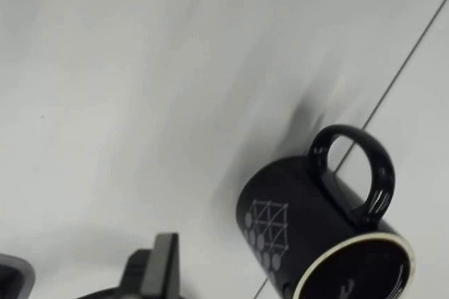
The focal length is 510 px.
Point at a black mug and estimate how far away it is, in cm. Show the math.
Location: (309, 237)
Edge pixels: (266, 274), (391, 199)
Apparent size = sqrt((391 - 266)^2 + (274 - 199)^2) = 146 px
True size ≈ 8.7 cm
Distance from the camera = focal length * true size / apparent size = 510 * 8.7 / 146 = 30.4 cm
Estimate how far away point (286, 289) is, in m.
0.299
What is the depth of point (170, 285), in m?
0.128
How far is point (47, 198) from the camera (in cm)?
33.1
